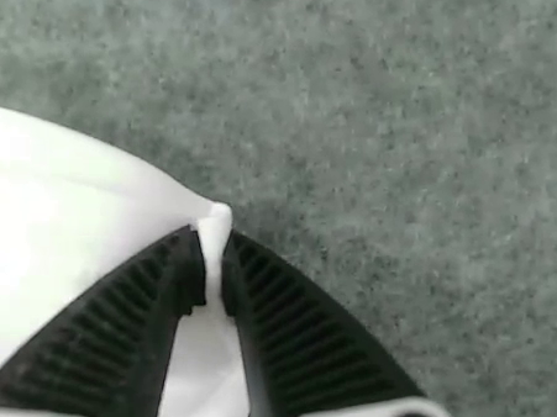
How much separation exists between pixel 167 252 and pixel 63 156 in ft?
0.115

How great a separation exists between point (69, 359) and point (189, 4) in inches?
3.67

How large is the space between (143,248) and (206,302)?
22mm

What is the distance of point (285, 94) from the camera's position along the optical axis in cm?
14.6

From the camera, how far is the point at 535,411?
0.158m

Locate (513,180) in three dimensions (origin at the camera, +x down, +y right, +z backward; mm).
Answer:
(-8, 63, -152)

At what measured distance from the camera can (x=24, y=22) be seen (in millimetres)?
139

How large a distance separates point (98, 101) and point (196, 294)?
0.056 meters

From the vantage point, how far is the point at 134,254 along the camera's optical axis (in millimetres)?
136

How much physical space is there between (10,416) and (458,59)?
0.130m

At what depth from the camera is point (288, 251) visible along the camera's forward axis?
5.85 inches

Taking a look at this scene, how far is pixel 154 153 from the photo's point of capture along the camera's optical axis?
0.472ft

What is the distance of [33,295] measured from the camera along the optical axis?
0.134 meters

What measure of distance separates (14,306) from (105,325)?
0.047 m

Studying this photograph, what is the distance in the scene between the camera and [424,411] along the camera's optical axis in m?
0.080

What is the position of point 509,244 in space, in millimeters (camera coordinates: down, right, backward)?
(10, 62, -153)

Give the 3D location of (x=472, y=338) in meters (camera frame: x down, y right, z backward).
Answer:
(0.035, 0.052, -0.155)

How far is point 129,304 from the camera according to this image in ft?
0.353
